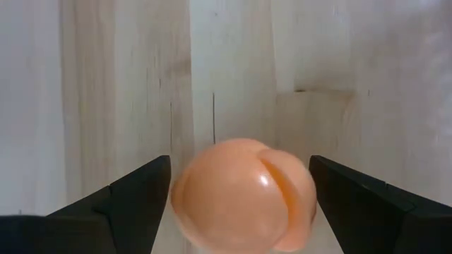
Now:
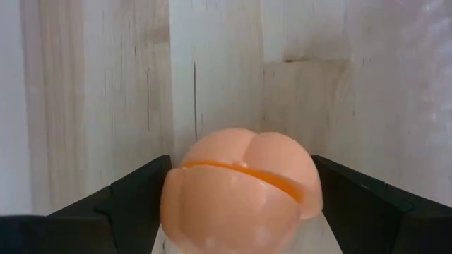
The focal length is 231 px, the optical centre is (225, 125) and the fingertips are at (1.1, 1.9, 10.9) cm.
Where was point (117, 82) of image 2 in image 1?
[143, 109]
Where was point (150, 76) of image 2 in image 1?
[173, 104]
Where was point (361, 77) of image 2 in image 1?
[367, 105]
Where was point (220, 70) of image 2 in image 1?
[237, 98]
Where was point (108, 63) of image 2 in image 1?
[136, 93]
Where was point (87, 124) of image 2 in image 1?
[116, 145]
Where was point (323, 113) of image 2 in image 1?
[331, 137]
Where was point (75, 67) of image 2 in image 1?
[106, 96]
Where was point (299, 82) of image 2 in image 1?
[308, 110]
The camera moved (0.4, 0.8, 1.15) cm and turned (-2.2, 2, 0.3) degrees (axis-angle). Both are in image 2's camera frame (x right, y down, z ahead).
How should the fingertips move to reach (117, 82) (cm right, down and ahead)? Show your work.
In image 1: (143, 109)
Lens distortion: small
With the camera's turn undone = (143, 109) rotated by (2.2, -2, -0.3) degrees = (133, 100)
Disparity in y = 100 - 82 = 18 px
Pixels from centre = 100 - 125 = -25 px
Depth = (focal length * move down - pixels from centre * move ahead) / disparity = (231 * 0.8 - (-25) * 1.15) / 18 = (184.8 - (-28.75)) / 18 = 213.55 / 18 = 11.9 cm
Right of the camera = (x - centre x) * depth / focal length = (117 - 225) * 11.9 / 231 = -5.6 cm
Down from the camera = (y - centre y) * depth / focal length = (82 - 125) * 11.9 / 231 = -2.2 cm
From the fingertips = (right, down, depth) - fingertips = (-5.6, -2.2, 11.9) - (1.1, 1.9, 10.9) = (-6.7, -4.1, 1.0) cm
Is that point where the fingertips would close? no
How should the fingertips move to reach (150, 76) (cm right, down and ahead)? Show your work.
In image 1: (173, 104)
Lens distortion: small
With the camera's turn undone = (173, 104) rotated by (2.2, -2, -0.3) degrees = (164, 95)
Disparity in y = 95 - 76 = 19 px
Pixels from centre = 95 - 125 = -30 px
Depth = (focal length * move down - pixels from centre * move ahead) / disparity = (231 * 0.8 - (-30) * 1.15) / 19 = (184.8 - (-34.5)) / 19 = 219.3 / 19 = 11.5 cm
Right of the camera = (x - centre x) * depth / focal length = (150 - 225) * 11.5 / 231 = -3.7 cm
Down from the camera = (y - centre y) * depth / focal length = (76 - 125) * 11.5 / 231 = -2.4 cm
From the fingertips = (right, down, depth) - fingertips = (-3.7, -2.4, 11.5) - (1.1, 1.9, 10.9) = (-4.8, -4.3, 0.6) cm
Is that point where the fingertips would close? no
